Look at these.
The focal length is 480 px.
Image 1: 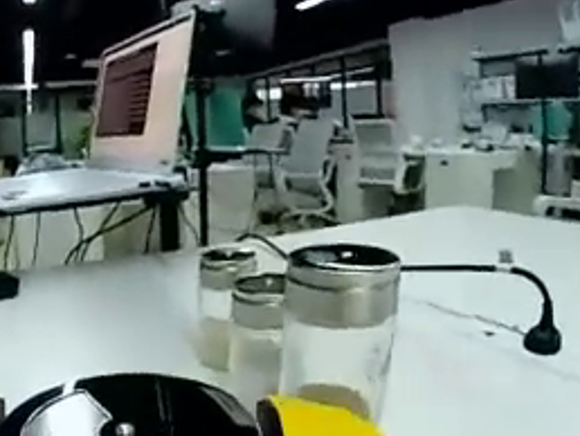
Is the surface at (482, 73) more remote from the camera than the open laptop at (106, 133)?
Yes
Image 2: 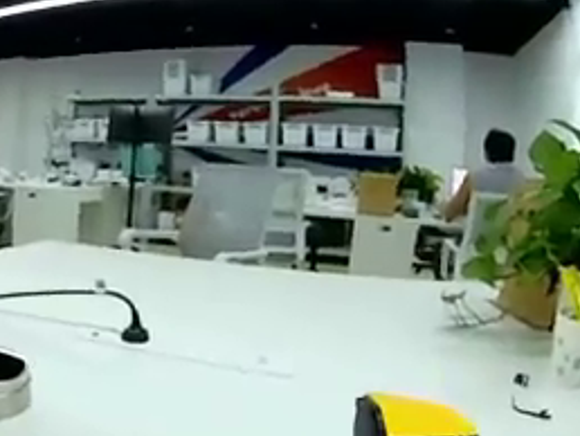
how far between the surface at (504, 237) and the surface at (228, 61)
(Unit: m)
Roughly 5.09 meters
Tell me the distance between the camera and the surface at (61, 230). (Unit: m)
Roughly 3.52 meters
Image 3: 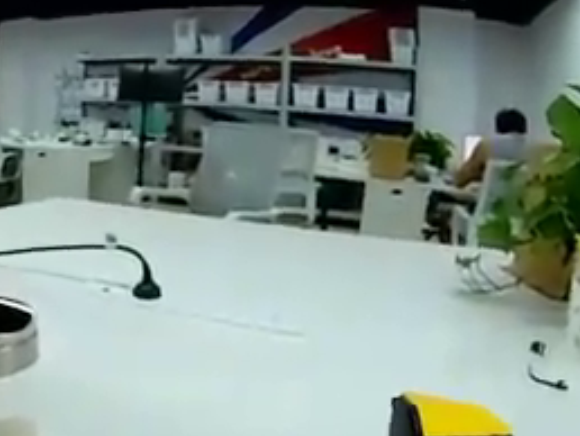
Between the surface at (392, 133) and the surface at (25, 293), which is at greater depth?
The surface at (392, 133)
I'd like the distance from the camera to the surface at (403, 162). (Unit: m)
Roughly 2.88 meters
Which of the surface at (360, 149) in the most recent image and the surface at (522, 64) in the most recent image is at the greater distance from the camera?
The surface at (522, 64) in the most recent image
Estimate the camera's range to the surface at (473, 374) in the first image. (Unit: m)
Roughly 0.34 meters
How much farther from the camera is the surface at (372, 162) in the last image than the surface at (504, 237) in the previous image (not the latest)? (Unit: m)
2.23 meters
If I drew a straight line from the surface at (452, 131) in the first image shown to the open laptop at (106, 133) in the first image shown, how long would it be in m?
Roughly 5.14 meters
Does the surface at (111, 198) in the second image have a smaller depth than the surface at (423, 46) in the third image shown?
Yes
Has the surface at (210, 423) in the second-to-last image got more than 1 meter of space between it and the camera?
No
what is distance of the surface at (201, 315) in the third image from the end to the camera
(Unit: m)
Roughly 0.36 meters
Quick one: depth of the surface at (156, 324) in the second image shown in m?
Roughly 0.67 meters
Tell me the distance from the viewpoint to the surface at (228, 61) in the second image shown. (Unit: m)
Roughly 5.35 meters
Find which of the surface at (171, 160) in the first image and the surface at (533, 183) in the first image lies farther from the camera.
The surface at (533, 183) in the first image
